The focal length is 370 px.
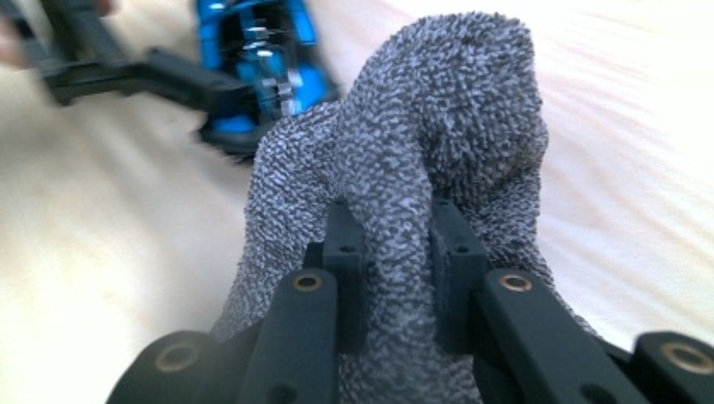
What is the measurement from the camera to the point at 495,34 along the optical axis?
80 mm

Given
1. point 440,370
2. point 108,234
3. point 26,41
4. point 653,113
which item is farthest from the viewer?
point 108,234

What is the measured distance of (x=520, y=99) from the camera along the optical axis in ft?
0.272

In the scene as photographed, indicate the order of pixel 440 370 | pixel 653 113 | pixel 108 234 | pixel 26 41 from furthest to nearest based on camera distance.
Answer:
pixel 108 234 → pixel 653 113 → pixel 26 41 → pixel 440 370

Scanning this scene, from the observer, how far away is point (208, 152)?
200 mm

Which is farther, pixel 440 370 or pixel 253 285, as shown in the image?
pixel 253 285

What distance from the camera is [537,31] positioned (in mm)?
198

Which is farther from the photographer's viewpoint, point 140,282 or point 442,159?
point 140,282

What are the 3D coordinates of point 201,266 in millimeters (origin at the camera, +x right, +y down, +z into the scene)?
(-73, 30, 173)

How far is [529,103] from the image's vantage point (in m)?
0.084

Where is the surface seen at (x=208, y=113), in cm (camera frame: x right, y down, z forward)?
(-6.4, -3.9, 16.0)

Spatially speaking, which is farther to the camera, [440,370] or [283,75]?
[283,75]

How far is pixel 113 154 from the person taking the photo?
0.210 m

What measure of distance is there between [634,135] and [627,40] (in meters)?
0.058

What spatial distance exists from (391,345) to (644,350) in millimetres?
39

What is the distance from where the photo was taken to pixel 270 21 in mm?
192

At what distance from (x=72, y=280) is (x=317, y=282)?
182 mm

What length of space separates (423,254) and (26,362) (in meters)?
0.199

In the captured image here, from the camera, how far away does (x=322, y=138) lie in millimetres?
97

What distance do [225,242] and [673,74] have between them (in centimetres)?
22.7

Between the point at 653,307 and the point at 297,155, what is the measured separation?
0.463 ft

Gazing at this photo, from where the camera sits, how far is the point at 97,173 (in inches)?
8.13

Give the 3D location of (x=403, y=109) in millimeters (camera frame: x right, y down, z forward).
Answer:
(10, -19, 77)
